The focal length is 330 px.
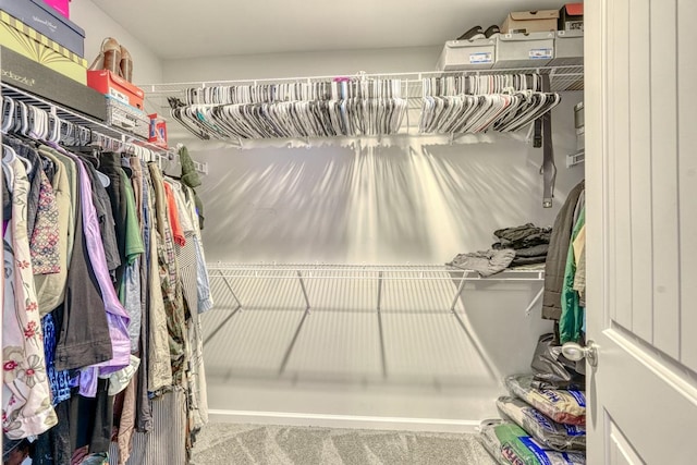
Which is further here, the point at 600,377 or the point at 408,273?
the point at 408,273

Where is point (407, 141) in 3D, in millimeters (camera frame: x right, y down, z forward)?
(356, -549, 2004)

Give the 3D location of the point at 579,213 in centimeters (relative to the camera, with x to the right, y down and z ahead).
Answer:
(100, -8, 145)

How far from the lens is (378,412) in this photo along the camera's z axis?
205cm

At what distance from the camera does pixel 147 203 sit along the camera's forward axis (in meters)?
1.29

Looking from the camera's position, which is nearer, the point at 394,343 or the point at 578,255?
the point at 578,255

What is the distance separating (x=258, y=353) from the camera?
2129mm

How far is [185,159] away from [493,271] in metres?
1.63

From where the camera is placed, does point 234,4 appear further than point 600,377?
Yes

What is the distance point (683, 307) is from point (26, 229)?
141 centimetres

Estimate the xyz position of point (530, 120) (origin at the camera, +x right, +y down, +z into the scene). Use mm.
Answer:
(954, -587, 1746)

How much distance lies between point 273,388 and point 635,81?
2.20m

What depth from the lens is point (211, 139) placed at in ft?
6.87

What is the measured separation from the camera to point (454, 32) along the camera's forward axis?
74.5 inches

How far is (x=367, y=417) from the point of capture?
6.70ft

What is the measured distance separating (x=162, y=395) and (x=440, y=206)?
1.67 m

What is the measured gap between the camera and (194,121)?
1.69m

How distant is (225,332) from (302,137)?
4.36 ft

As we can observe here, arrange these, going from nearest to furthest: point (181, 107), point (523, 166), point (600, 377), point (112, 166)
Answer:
point (600, 377) → point (112, 166) → point (181, 107) → point (523, 166)

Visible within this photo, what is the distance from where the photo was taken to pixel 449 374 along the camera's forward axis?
203 centimetres

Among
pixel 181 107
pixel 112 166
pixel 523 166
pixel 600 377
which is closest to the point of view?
pixel 600 377

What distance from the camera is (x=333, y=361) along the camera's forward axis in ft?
6.84

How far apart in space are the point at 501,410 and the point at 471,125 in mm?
1627
